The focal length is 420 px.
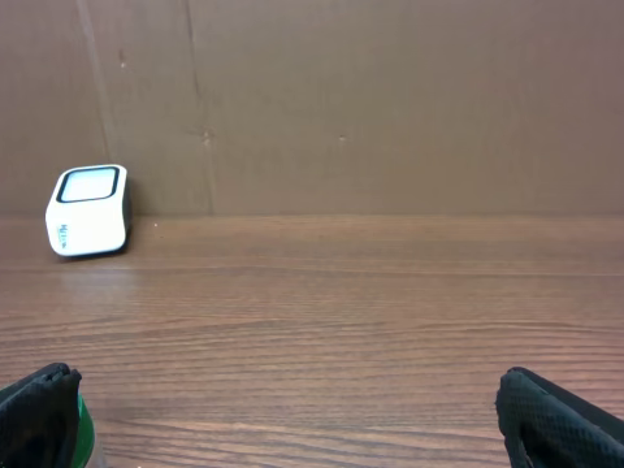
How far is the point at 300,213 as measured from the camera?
63.1cm

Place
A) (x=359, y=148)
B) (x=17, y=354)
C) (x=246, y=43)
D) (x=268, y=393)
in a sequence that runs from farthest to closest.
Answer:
(x=359, y=148) → (x=246, y=43) → (x=17, y=354) → (x=268, y=393)

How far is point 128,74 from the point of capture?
554 mm

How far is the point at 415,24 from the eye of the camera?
0.51 meters

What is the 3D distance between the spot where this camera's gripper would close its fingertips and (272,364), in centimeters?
26.9

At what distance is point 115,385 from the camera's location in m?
0.33

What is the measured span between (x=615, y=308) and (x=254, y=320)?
1.140 ft

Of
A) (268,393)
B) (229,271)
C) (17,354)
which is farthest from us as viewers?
(229,271)

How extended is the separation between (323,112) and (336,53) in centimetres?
7.4

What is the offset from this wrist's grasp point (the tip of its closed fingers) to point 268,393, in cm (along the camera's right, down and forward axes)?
(-3.0, 8.8, 22.9)

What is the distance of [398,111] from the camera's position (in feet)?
1.83

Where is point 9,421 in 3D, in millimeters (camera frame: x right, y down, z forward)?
(-51, 32, 69)

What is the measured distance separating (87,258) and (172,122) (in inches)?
8.42

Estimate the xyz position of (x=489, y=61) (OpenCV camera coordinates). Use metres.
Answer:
(0.219, -0.213, 0.525)

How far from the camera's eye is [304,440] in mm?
287

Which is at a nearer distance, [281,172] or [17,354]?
[17,354]

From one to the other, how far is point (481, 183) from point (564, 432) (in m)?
0.57

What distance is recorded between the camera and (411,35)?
1.695 ft

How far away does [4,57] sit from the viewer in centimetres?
55.2

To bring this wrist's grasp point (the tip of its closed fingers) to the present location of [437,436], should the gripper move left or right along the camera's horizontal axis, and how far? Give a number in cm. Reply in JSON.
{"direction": "right", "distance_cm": 8.9}

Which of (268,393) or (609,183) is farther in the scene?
(609,183)

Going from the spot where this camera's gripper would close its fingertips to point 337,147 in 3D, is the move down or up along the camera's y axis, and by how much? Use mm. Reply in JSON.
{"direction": "up", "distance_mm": 154}

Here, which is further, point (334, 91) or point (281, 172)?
point (281, 172)

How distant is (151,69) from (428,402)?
51.2 centimetres

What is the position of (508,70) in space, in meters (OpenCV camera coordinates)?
(0.244, -0.203, 0.529)

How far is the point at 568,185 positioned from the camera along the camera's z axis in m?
0.59

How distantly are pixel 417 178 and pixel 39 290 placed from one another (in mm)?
494
